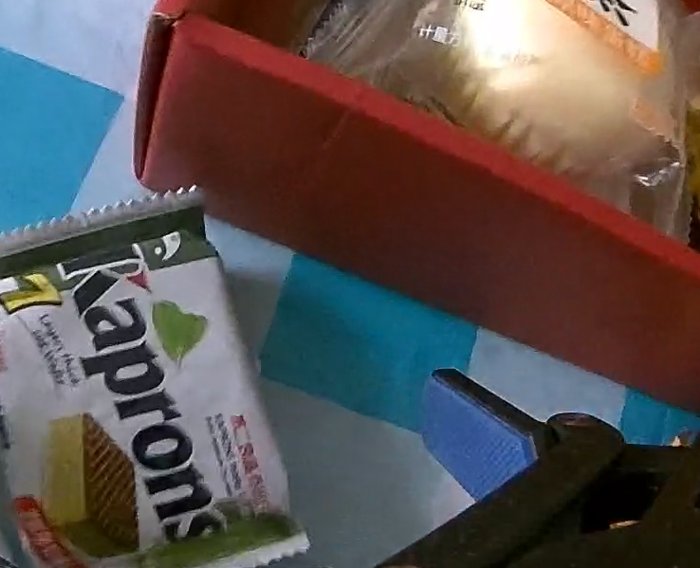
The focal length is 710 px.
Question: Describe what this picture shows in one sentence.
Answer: A white and green Kaprons wafer packet lies on a blue and white checked surface beside a red box holding clear-wrapped items, with part of a black gripper with a blue pad at the lower right.

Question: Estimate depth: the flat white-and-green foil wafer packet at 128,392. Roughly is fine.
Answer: 14 centimetres.

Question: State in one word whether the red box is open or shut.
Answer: Open

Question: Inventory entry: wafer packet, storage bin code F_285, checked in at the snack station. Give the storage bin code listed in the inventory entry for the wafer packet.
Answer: The storage bin code for the wafer packet is F_285.

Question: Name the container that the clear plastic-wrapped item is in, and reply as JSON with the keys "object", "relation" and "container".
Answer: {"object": "clear plastic-wrapped item", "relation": "in", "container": "red box"}

